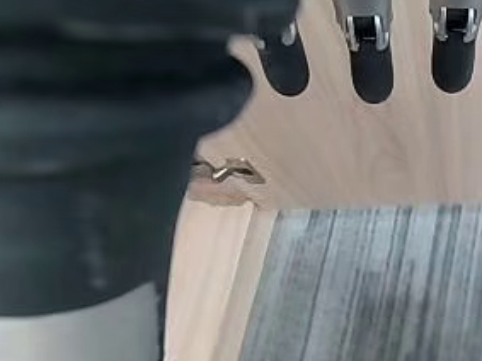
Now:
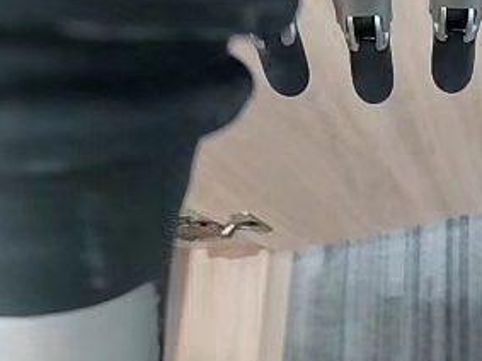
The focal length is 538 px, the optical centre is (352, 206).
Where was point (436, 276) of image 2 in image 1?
[420, 259]
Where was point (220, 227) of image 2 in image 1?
[213, 169]
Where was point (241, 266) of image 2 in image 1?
[223, 214]
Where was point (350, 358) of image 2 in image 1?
[319, 326]
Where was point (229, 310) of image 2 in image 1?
[205, 257]
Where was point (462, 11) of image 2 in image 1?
on the gripper
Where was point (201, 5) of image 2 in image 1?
on the gripper
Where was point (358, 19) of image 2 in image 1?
on the gripper
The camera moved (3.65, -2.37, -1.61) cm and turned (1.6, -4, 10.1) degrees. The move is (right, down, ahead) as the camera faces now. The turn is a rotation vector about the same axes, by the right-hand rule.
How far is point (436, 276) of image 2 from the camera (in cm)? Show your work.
In image 1: (420, 259)
Lens distortion: small
Corrected for the turn = (420, 259) rotated by (-1.6, 4, -10.1) degrees = (468, 259)
Parallax in x = 468 − 436 = 32 px
Pixels from centre = 468 − 352 = 116 px
Depth = (focal length × move right − pixels from centre × move ahead) / parallax = (538 × 3.65 − 116 × (-1.61)) / 32 = (1963.7 − (-186.76)) / 32 = 2150.46 / 32 = 67.2 cm
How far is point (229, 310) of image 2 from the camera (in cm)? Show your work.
In image 1: (205, 257)
Lens distortion: small
Corrected for the turn = (205, 257) rotated by (-1.6, 4, -10.1) degrees = (256, 293)
Parallax in x = 256 − 229 = 27 px
Pixels from centre = 256 − 352 = -96 px
Depth = (focal length × move right − pixels from centre × move ahead) / parallax = (538 × 3.65 − (-96) × (-1.61)) / 27 = (1963.7 − 154.56) / 27 = 1809.14 / 27 = 67.0 cm
